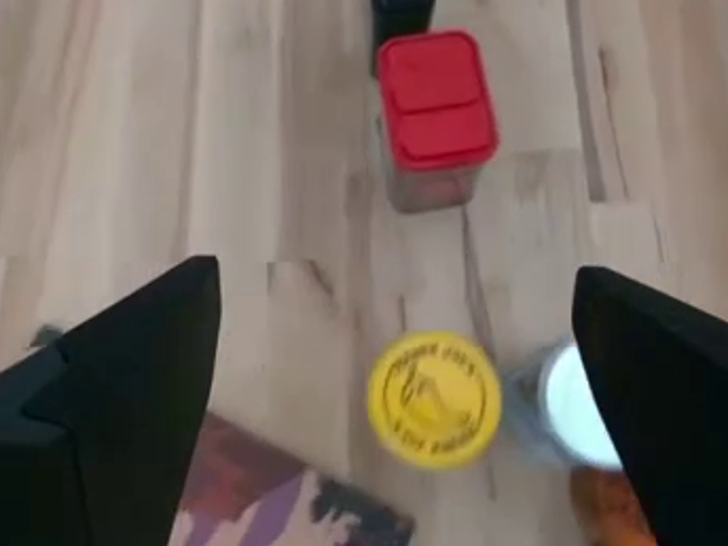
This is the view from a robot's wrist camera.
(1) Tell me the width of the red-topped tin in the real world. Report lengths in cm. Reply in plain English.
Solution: My estimate is 5.0 cm.
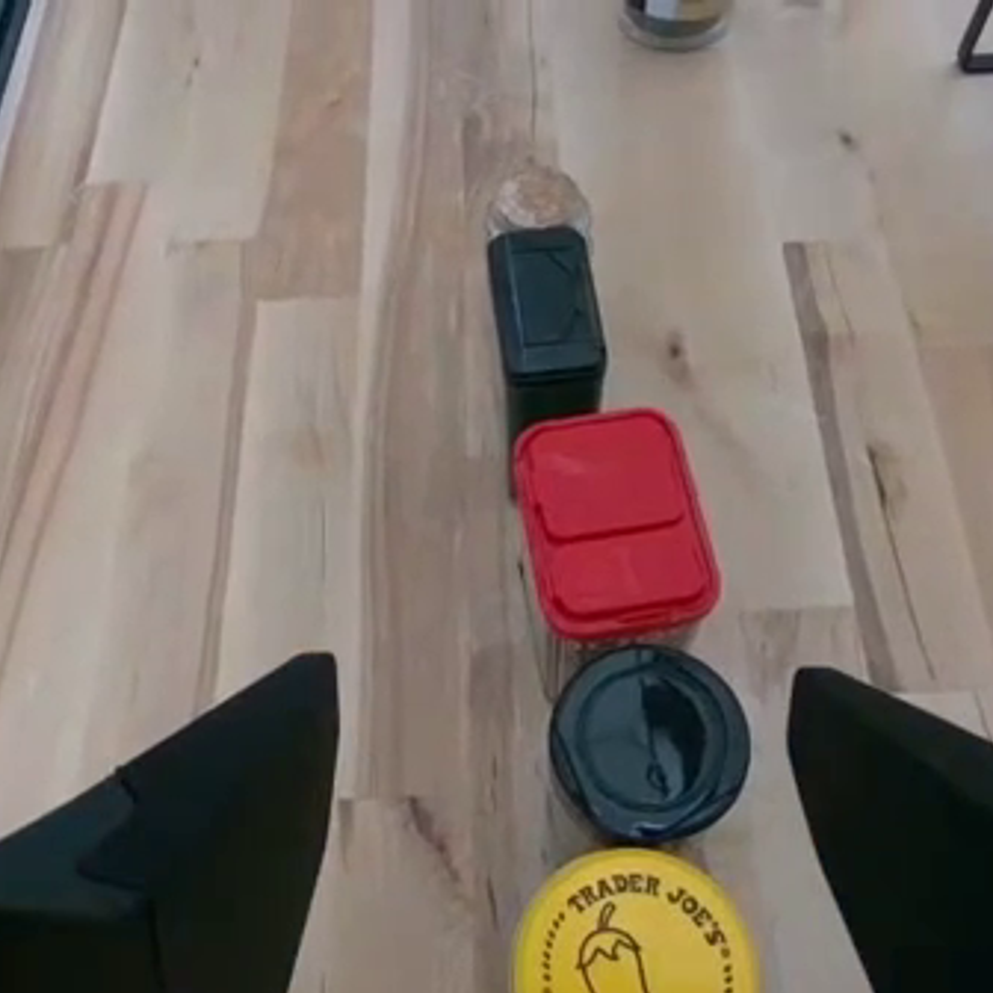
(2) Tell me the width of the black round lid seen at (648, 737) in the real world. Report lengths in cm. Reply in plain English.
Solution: My estimate is 4.3 cm.
